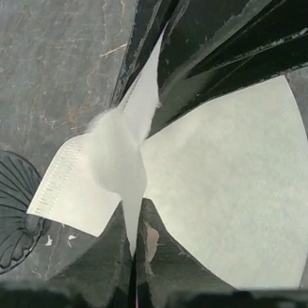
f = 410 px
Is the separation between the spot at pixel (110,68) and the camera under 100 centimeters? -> Yes
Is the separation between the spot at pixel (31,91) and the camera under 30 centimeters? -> No
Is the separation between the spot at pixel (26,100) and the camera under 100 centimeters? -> Yes
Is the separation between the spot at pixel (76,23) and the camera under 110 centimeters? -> Yes
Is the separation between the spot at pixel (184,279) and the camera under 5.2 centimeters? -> No
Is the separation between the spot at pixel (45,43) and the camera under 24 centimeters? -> No
